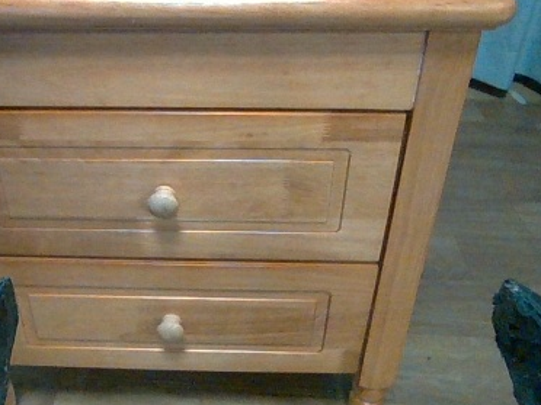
what is distance of the drawer seen at (282, 189) to the camera
A: 8.6 inches
B: 18.6 inches
C: 4.0 inches
Answer: B
how far away is the spot at pixel (294, 349) from the camera in this shot
A: 14.7 inches
B: 36.1 inches
C: 9.4 inches
D: 23.0 inches
Answer: D
The spot at pixel (169, 291) — depth?
A: 13.9 inches
B: 9.3 inches
C: 31.3 inches
D: 20.9 inches
Answer: D
the depth at the spot at pixel (218, 359)?
A: 14.0 inches
B: 38.0 inches
C: 8.5 inches
D: 23.0 inches
Answer: D
Need to know if the spot at pixel (106, 338) is further from the camera than the spot at pixel (330, 201).
A: Yes
B: No
Answer: A
If I'm looking through this camera, how far away is the spot at pixel (233, 135)?
A: 17.4 inches
B: 9.6 inches
Answer: A
How far is the spot at pixel (339, 331) from me, looking through this camera?
A: 46.3 inches
B: 22.6 inches
C: 11.0 inches
Answer: B
